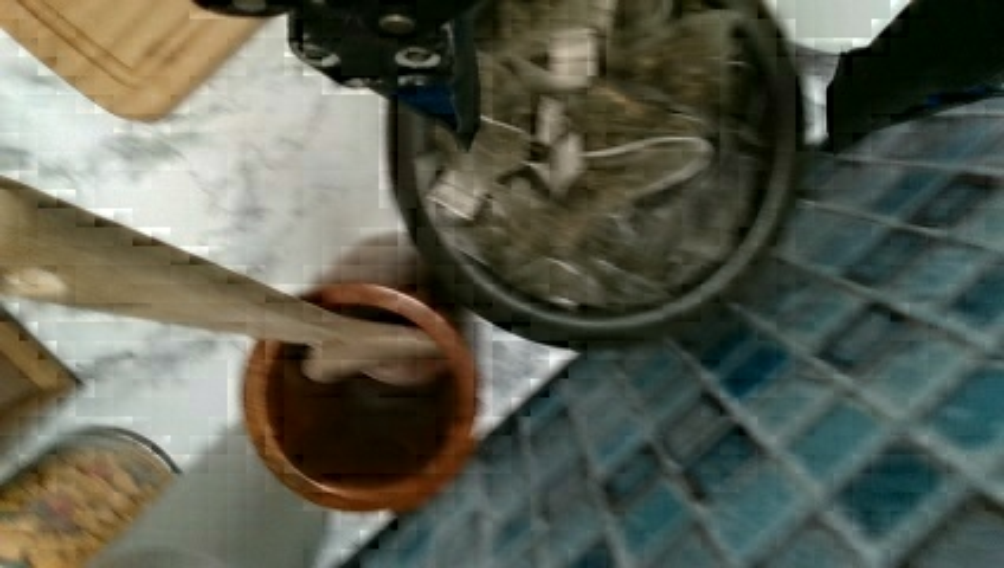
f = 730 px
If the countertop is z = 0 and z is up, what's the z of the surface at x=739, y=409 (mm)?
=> 146 mm
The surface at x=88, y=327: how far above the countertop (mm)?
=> 0 mm
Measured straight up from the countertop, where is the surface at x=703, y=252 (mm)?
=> 145 mm
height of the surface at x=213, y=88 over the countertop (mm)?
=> 0 mm
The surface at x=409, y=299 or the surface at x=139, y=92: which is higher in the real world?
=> the surface at x=409, y=299
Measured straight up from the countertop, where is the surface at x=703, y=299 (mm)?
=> 145 mm
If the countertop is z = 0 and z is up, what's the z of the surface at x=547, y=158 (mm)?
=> 142 mm
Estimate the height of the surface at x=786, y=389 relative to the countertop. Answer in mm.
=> 156 mm
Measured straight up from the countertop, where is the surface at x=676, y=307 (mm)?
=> 145 mm
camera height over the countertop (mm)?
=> 408 mm
